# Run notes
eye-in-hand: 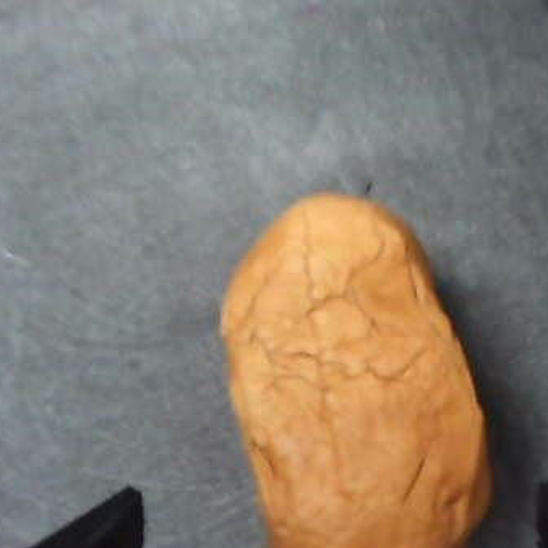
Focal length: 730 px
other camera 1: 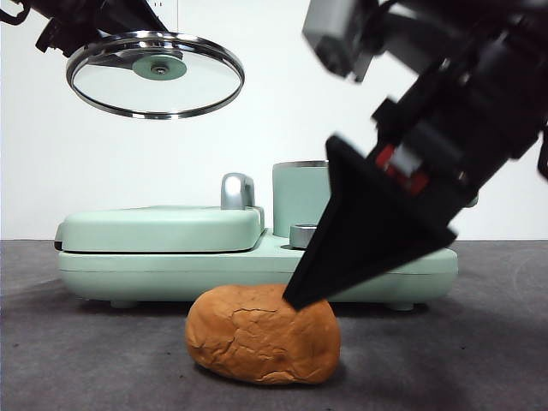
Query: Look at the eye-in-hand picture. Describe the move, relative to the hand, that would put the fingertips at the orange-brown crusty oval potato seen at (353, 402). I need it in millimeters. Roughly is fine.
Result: 2 mm to the right, then 10 mm up, then 20 mm forward
